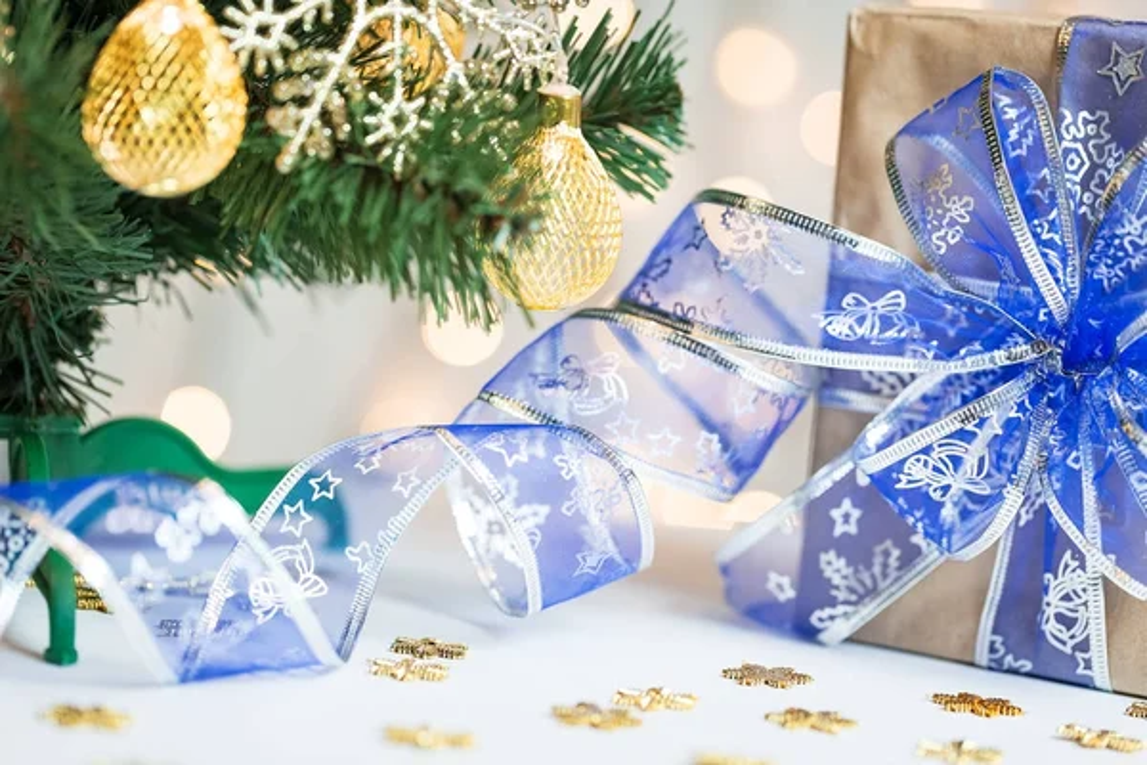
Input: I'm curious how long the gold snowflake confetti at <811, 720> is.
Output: 23 millimeters.
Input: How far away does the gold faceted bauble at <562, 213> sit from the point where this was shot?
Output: 576 millimeters.
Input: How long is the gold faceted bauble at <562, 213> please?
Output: 58 millimeters.
